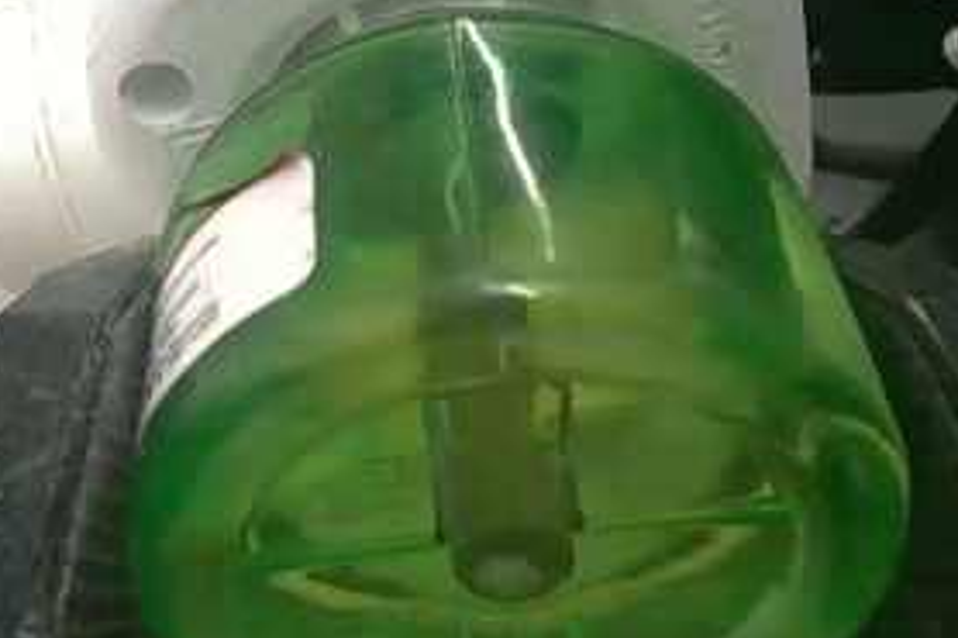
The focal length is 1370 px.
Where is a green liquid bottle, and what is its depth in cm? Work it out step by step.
Pixel: (525, 456)
Endpoints: (149, 394), (880, 394)
Size in pixels = 880 − 149 = 731 px
Actual size ≈ 3.7 cm
Distance = focal length × actual size / size in pixels = 1370 × 3.7 / 731 = 6.9 cm
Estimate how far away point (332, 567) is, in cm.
7.2
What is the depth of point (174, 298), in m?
0.08
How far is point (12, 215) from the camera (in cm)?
10.8
